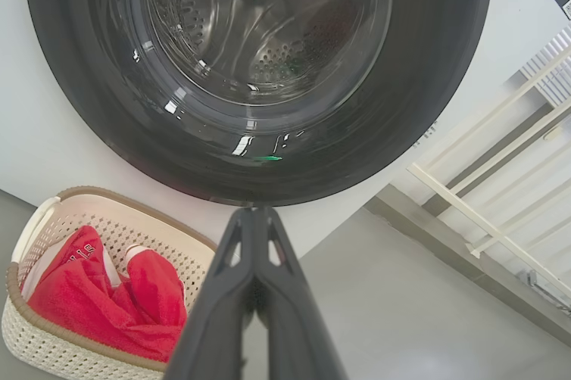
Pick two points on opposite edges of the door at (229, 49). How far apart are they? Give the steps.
Real size ≈ 46.6 cm
Opposite edges: (42, 49), (473, 49)
Apparent size = 473 - 42 = 431 px
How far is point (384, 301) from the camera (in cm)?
107.6
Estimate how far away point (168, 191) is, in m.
0.545
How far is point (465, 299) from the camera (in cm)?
143.3
